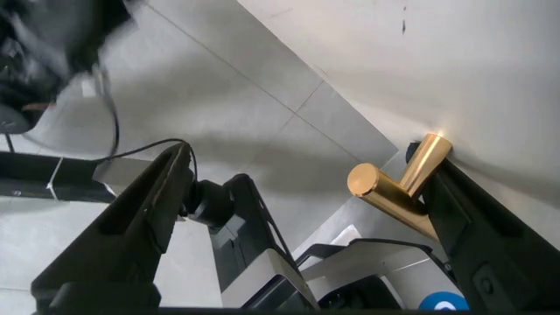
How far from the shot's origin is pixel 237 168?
0.771 metres

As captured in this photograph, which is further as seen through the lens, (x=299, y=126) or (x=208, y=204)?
(x=299, y=126)

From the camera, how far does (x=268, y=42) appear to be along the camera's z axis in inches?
22.56

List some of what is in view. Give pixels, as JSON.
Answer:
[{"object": "handle", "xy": [395, 189]}]

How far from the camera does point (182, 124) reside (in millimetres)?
649

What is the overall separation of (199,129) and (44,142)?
0.317 m

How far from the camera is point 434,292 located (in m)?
0.486

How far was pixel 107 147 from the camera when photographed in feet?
2.097

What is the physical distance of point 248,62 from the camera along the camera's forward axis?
0.592m

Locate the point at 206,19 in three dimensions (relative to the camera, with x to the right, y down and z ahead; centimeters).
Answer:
(-13.4, -25.2, 52.2)

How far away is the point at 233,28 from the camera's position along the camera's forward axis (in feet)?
1.776

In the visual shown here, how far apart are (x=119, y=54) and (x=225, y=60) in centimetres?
19.5

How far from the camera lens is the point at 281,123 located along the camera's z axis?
2.327 feet

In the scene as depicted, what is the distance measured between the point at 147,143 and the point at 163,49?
0.737ft

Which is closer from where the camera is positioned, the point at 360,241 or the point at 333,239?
the point at 360,241

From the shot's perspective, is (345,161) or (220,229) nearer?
(220,229)

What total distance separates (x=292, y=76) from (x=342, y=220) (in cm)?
55.3

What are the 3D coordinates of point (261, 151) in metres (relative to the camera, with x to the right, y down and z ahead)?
(-0.046, -0.014, 0.750)
